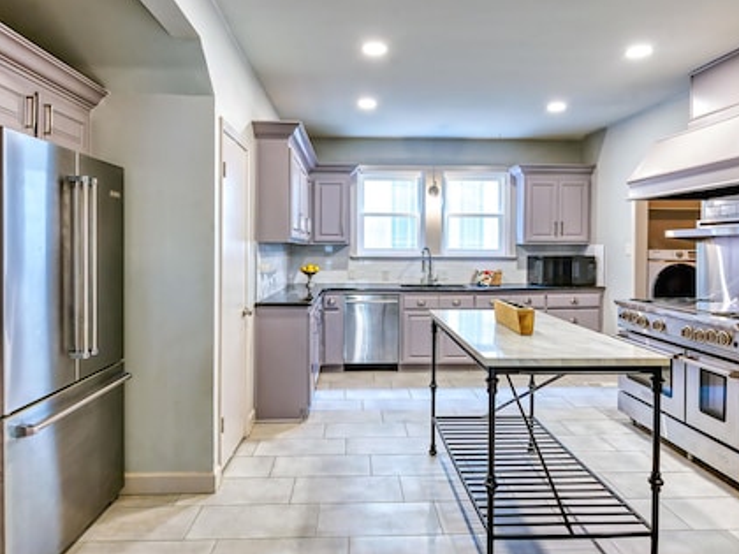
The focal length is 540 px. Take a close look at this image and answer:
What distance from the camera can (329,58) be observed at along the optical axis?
3695 millimetres

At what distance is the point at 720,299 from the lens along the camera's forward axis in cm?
373

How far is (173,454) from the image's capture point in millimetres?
2981

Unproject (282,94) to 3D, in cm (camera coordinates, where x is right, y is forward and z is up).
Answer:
(-74, 461, 157)

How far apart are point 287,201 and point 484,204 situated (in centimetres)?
307

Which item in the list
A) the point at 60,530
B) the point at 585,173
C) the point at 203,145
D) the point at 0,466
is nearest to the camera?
the point at 0,466

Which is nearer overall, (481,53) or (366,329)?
(481,53)

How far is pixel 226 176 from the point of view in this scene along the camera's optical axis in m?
3.16

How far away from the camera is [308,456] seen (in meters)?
3.48

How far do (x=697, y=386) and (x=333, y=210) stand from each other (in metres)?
4.01

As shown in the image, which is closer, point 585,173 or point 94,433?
point 94,433

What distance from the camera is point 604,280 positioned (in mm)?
5867

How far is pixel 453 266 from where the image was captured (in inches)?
256

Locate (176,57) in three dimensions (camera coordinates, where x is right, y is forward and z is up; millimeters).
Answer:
(-953, 2694, 1096)

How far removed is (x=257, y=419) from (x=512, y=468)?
6.53 feet

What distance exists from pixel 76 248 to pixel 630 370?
90.0 inches

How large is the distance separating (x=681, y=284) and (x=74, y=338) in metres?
5.03

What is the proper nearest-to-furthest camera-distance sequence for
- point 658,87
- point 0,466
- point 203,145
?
point 0,466 → point 203,145 → point 658,87

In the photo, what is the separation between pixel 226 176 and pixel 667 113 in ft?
12.5

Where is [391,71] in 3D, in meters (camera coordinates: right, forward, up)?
(0.17, 3.92, 1.52)

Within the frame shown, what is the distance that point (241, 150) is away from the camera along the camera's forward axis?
364 cm

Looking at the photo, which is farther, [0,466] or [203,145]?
[203,145]

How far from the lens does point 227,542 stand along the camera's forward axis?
250 cm
